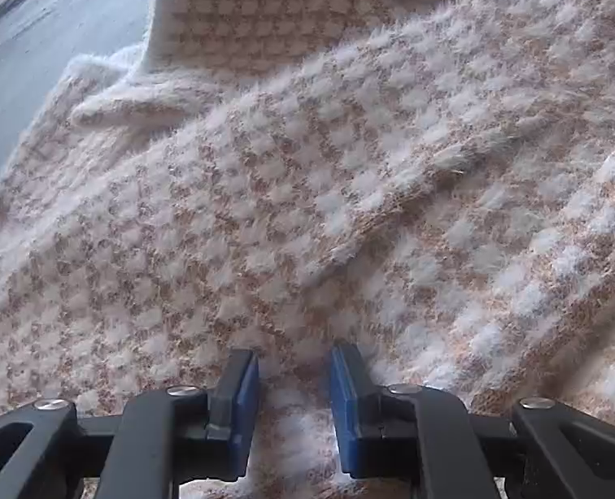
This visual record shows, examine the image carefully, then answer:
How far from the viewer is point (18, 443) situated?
7.6cm

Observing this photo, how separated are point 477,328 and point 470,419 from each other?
0.177ft

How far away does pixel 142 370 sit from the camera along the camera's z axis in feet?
0.51

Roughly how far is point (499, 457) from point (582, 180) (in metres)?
0.09

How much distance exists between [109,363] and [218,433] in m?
0.08

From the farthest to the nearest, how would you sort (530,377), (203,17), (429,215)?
(203,17)
(429,215)
(530,377)

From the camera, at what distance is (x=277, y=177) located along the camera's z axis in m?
0.19

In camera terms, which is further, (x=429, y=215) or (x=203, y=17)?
(x=203, y=17)

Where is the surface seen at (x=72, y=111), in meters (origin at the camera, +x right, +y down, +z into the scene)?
(-0.115, -0.067, 0.279)

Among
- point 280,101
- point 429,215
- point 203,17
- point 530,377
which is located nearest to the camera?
point 530,377

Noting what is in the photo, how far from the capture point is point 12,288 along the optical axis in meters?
0.19

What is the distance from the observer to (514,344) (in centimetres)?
13.3

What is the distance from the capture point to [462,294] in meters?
0.15

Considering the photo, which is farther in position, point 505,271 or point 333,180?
point 333,180

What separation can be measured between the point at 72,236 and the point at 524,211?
0.15m

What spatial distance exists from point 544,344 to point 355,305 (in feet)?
0.17

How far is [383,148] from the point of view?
0.595ft

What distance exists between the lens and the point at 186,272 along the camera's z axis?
0.591 ft

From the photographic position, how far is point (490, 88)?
0.583 ft

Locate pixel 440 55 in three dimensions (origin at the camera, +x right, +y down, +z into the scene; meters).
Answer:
(0.045, -0.065, 0.194)

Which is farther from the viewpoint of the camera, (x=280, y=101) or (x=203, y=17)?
(x=203, y=17)

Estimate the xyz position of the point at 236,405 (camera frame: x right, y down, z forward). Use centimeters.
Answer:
(-1.2, 2.6, 10.0)

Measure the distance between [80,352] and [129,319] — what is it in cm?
1.8
